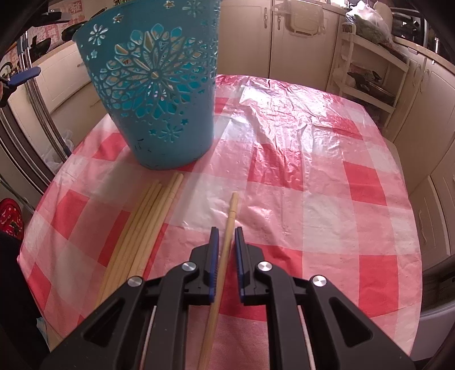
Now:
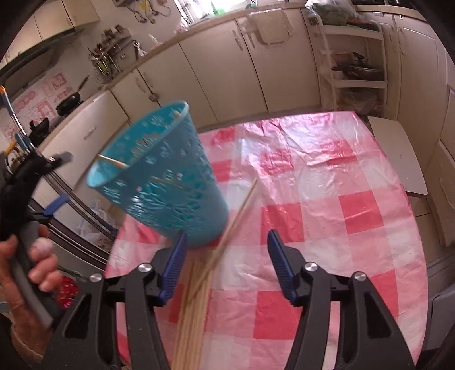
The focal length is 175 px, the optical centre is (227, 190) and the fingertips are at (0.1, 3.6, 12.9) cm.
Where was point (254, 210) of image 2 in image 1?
[246, 144]
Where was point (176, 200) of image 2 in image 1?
[169, 68]
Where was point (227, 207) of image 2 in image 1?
[212, 134]
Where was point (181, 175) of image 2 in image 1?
[189, 42]
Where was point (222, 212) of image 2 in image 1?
[208, 133]
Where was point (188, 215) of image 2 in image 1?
[171, 103]
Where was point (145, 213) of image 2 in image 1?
[121, 78]
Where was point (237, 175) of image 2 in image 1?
[232, 110]
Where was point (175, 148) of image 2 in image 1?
[198, 11]
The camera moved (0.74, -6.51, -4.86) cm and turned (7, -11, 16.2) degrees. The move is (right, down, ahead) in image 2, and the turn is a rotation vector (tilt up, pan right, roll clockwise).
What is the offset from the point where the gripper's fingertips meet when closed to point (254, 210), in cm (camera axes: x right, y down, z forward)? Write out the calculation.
Match in image 1: (246, 144)
Lens distortion: small
Without the rotation = (246, 144) rotated by (-7, 11, -16.2) degrees = (269, 157)
Shift in y = 157 - 210 = -53 px
Pixels from centre = 157 - 190 = -33 px
Depth = (focal length * move down - pixels from centre * move ahead) / shift = (175 * (-6.51) - (-33) * (-4.86)) / (-53) = (-1139.25 - 160.38) / (-53) = -1299.63 / (-53) = 24.5 cm
Right of the camera = (x - centre x) * depth / focal length = (254 - 227) * 24.5 / 175 = 3.8 cm
Down from the camera = (y - centre y) * depth / focal length = (210 - 190) * 24.5 / 175 = 2.8 cm
From the fingertips = (right, down, depth) - fingertips = (3.8, 2.8, 24.5) - (0.1, 3.6, 12.9) = (3.7, -0.8, 11.6) cm
Between the fingers? no
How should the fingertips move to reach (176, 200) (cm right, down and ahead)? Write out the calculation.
Match in image 1: (169, 68)
Lens distortion: too large to triangulate
Depth ~ 15.8 cm
Right of the camera = (x - centre x) * depth / focal length = (176 - 227) * 15.8 / 175 = -4.6 cm
Down from the camera = (y - centre y) * depth / focal length = (200 - 190) * 15.8 / 175 = 0.9 cm
From the fingertips = (right, down, depth) - fingertips = (-4.6, 0.9, 15.8) - (0.1, 3.6, 12.9) = (-4.7, -2.7, 2.9) cm
Between the fingers? no
